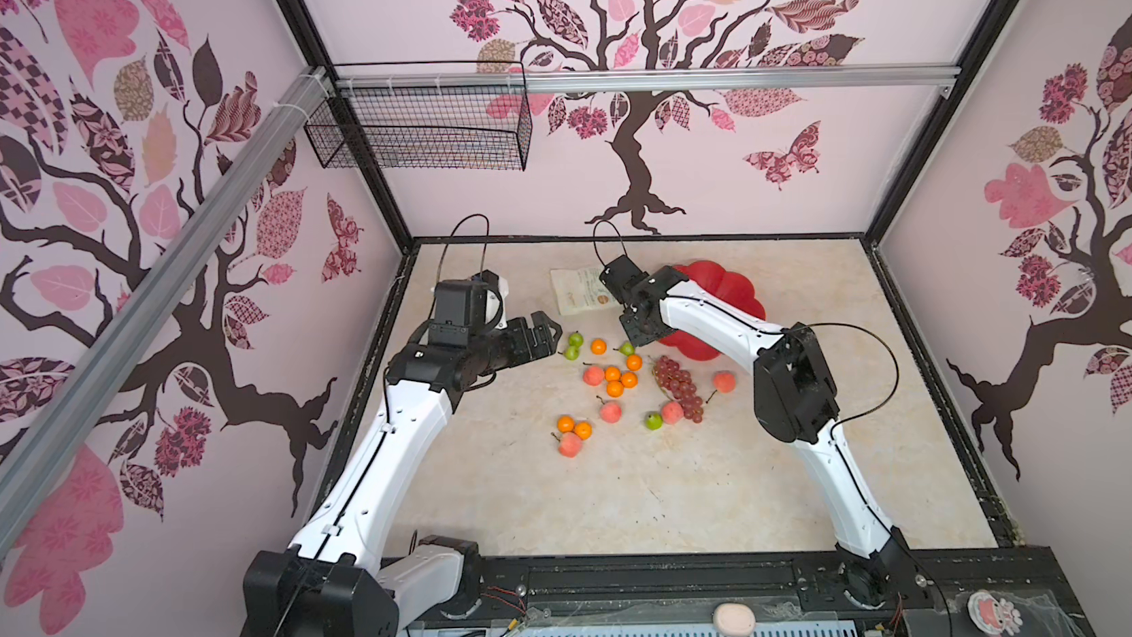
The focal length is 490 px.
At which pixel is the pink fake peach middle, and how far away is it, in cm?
(610, 412), 90.6 cm
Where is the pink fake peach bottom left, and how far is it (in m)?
(570, 445), 0.867 m
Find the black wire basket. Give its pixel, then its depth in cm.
(350, 135), 97.5 cm
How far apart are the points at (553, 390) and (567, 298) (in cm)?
21.3
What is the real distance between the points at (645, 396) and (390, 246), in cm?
73.4
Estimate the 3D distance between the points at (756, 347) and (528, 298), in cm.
63.3
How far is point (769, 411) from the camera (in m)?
0.613
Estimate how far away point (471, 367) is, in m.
0.580
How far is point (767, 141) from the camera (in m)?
1.093
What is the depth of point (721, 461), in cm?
88.5
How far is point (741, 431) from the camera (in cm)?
91.9
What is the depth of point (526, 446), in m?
0.907
